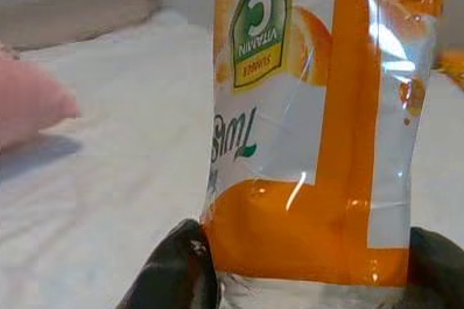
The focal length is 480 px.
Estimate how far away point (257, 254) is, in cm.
7.9
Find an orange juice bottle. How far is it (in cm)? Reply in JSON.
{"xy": [328, 13], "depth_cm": 7.7}
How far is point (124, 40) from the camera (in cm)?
89.1
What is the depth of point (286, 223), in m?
0.077
